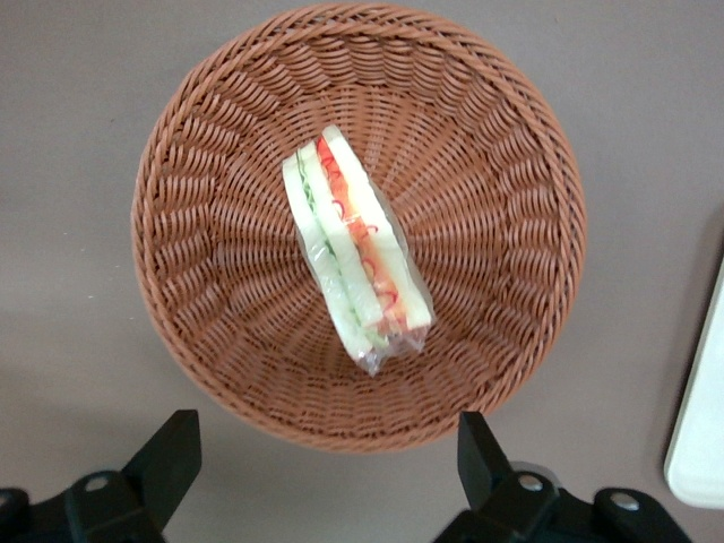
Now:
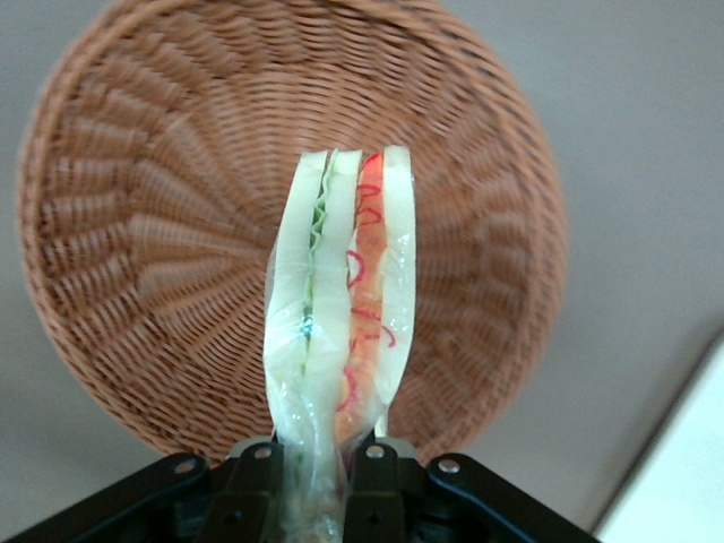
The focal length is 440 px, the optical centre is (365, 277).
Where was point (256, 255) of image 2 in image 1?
hidden
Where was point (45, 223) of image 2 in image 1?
[158, 267]
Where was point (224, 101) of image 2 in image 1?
[271, 136]
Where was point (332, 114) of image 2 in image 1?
[359, 123]
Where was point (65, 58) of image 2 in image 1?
[155, 133]
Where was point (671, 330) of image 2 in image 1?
[688, 227]
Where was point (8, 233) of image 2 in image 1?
[116, 293]
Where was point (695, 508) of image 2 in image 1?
out of view
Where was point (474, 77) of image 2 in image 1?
[471, 60]
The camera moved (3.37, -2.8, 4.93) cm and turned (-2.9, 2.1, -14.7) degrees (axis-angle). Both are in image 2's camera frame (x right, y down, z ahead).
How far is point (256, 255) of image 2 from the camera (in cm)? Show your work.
Match in image 1: hidden, so can't triangulate
Depth ≈ 27.9 cm
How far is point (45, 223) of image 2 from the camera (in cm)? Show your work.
Match in image 1: (158, 267)
Lens distortion: small
Corrected for the turn = (158, 267) rotated by (2.9, -2.1, 14.7) degrees = (149, 189)
Disparity in x = 149 - 45 = 104 px
Pixels from centre = 149 - 365 = -216 px
Depth = (focal length * move right - pixels from centre * move ahead) / disparity = (440 * 3.37 - (-216) * 4.93) / 104 = (1482.8 - (-1064.88)) / 104 = 2547.68 / 104 = 24.5 cm
